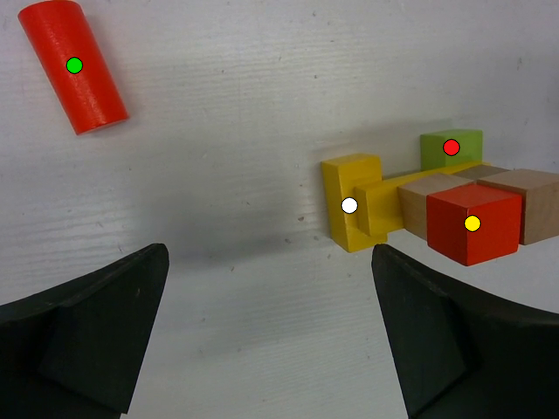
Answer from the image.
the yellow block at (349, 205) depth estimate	18.3 cm
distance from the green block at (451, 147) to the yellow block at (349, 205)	7.0 cm
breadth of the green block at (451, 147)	2.0 cm
